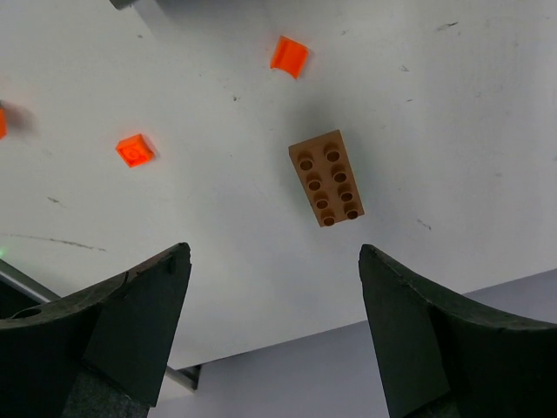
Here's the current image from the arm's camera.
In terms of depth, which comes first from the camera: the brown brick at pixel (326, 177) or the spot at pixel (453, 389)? the spot at pixel (453, 389)
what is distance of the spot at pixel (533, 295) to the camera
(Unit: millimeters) roughly 351 millimeters
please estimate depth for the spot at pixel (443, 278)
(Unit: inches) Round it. roughly 13 inches
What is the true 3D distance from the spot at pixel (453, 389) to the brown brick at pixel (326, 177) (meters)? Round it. roughly 0.15 meters
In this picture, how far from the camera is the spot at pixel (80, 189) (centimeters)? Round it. roughly 24 centimeters
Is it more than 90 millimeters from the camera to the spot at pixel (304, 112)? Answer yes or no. yes
